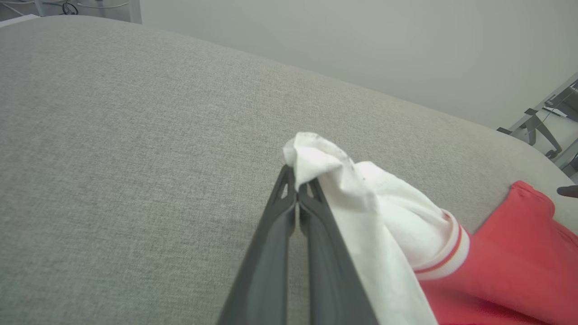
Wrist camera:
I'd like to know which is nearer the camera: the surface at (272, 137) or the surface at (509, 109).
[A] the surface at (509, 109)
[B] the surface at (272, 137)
B
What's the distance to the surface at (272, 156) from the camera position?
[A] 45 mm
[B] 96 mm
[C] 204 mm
C
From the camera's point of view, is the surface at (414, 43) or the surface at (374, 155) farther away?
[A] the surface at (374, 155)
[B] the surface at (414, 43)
B
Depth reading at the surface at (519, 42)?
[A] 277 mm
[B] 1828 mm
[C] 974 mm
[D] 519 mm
D
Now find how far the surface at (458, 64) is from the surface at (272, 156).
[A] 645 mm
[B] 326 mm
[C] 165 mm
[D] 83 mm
A
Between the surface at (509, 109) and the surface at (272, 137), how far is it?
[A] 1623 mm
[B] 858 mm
B
